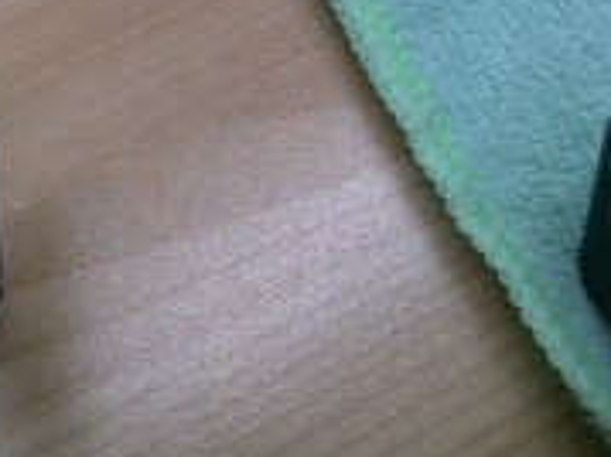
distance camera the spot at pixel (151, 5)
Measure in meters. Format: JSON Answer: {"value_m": 0.119}
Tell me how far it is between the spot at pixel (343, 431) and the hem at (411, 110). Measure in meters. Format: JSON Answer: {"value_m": 0.046}
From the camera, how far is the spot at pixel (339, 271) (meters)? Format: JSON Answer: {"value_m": 0.107}
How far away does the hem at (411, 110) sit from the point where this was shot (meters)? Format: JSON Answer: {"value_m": 0.110}
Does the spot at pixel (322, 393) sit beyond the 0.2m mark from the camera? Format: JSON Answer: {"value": false}
